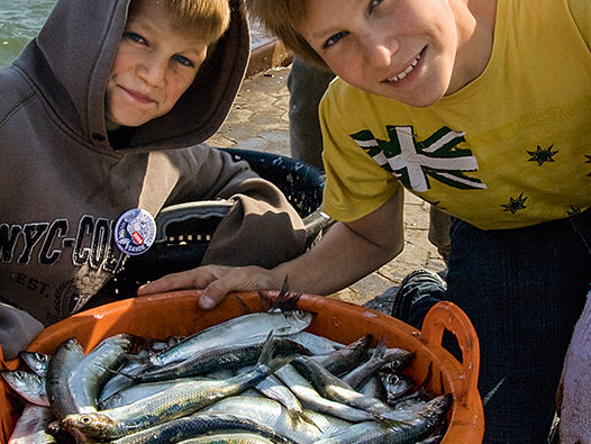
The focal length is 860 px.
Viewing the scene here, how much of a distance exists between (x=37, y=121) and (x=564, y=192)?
168cm

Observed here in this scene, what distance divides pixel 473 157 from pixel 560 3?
0.50 m

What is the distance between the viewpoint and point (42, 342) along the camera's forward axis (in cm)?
239

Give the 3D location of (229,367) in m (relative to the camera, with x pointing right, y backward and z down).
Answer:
(-0.19, -2.49, 0.42)

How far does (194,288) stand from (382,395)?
0.78 m

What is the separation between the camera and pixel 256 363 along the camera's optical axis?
2.48m

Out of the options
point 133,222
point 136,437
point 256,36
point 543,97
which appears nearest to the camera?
point 136,437

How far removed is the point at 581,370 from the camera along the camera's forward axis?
88.7 inches

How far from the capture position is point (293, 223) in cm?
317

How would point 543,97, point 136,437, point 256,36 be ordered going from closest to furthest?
point 136,437 < point 543,97 < point 256,36

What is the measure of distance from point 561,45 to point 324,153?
0.81 meters

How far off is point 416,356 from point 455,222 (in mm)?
828

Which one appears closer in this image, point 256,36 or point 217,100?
point 217,100

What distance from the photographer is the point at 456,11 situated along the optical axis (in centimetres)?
244

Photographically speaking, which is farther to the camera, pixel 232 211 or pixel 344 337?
pixel 232 211

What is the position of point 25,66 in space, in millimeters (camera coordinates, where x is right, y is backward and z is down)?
(-889, -2807, -510)

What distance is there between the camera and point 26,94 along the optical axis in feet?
8.90

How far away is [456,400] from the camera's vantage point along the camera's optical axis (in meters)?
2.06

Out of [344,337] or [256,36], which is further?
[256,36]

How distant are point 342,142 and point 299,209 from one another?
0.92m

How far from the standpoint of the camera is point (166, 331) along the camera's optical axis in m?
2.79

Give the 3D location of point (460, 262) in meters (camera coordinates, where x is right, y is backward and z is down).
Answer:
(0.56, -2.96, 0.14)

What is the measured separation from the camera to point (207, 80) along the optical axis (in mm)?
3249
